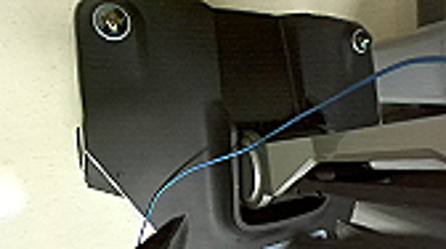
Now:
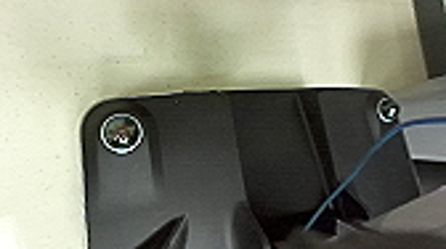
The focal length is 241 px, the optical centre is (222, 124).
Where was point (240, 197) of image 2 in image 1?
[216, 96]
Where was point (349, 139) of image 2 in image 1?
[321, 62]
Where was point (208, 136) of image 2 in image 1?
[191, 38]
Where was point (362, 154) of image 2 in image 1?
[331, 78]
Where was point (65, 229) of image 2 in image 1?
[60, 132]
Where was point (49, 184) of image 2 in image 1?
[44, 91]
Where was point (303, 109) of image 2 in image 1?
[284, 33]
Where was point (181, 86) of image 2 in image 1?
hidden
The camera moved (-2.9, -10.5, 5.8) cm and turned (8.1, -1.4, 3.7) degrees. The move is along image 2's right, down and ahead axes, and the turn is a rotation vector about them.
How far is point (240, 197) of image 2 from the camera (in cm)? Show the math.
Same point in image 1: (216, 96)
Lens distortion: small
Corrected for the turn = (216, 96) rotated by (-8.1, 1.4, -3.7) degrees = (221, 130)
Shift in y = 130 - 197 = -67 px
Pixels from centre = 130 - 124 = 6 px
Depth = (focal length · move down - pixels from centre · move ahead) / shift = (241 · (-10.5) - 6 · 5.8) / (-67) = (-2530.5 - 34.8) / (-67) = -2565.3 / (-67) = 38.3 cm
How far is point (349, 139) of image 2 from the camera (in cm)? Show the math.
Same point in image 1: (321, 62)
Lens distortion: small
Corrected for the turn = (321, 62) rotated by (-8.1, 1.4, -3.7) degrees = (322, 91)
Shift in y = 91 - 139 = -48 px
Pixels from centre = 91 - 124 = -33 px
Depth = (focal length · move down - pixels from centre · move ahead) / shift = (241 · (-10.5) - (-33) · 5.8) / (-48) = (-2530.5 - (-191.4)) / (-48) = -2339.1 / (-48) = 48.7 cm
